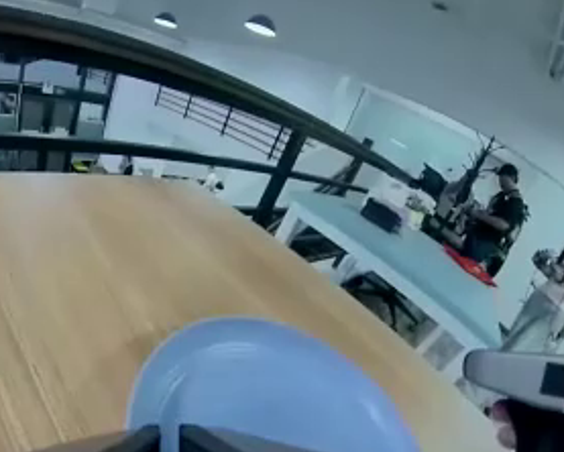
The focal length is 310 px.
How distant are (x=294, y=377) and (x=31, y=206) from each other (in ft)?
1.246

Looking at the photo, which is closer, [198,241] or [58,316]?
[58,316]

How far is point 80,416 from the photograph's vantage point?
0.141 m

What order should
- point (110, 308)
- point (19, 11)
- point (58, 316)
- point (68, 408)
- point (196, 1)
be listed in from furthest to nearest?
point (196, 1), point (19, 11), point (110, 308), point (58, 316), point (68, 408)

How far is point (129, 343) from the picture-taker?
0.217 meters

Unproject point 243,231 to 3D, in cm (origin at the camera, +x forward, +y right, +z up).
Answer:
(56.3, -6.9, -0.9)

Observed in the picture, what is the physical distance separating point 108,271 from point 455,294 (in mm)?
1079

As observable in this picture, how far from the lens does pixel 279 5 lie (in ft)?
16.383

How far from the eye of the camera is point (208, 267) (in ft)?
1.277

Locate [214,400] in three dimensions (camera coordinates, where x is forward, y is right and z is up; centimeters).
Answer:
(20.7, -4.4, -13.2)

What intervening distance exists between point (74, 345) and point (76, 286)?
7.6cm

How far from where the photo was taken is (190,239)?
0.436m

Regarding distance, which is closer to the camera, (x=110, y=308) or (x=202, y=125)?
(x=110, y=308)

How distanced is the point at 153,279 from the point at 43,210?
0.189 m

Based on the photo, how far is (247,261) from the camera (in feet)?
1.508

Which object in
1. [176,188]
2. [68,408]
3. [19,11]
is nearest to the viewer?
[68,408]

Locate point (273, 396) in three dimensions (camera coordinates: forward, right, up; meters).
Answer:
(0.240, 0.000, -0.142)

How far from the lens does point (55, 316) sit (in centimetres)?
19.7

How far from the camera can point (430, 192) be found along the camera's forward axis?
7.711 feet

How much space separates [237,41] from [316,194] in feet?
18.475

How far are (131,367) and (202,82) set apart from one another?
67.0cm

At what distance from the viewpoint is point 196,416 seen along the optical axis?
186mm

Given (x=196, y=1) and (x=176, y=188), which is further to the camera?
(x=196, y=1)
